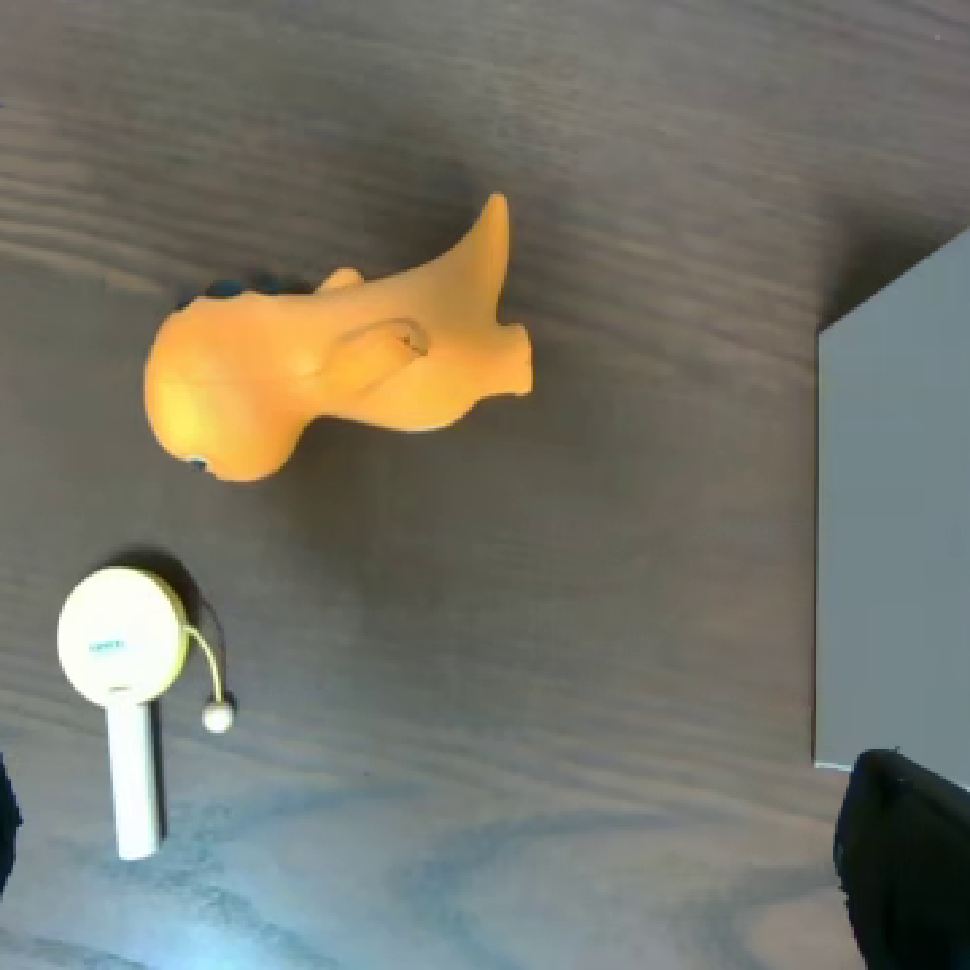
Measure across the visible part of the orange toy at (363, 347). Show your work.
Real size ~ 13.0 cm
Edges: (153, 421), (496, 301)
Size in pixels = sqrt((496 - 153)**2 + (421 - 301)**2) = 363 px
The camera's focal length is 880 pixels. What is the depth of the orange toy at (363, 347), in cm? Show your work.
Depth = focal length * real size / size in pixels = 880 * 13.0 / 363 = 31.5 cm
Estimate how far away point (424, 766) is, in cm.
33.4
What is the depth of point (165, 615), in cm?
31.3
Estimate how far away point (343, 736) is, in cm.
33.3
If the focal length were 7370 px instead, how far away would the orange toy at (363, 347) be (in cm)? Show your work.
Depth = focal length * real size / size in pixels = 7370 * 13.0 / 363 = 263.9 cm
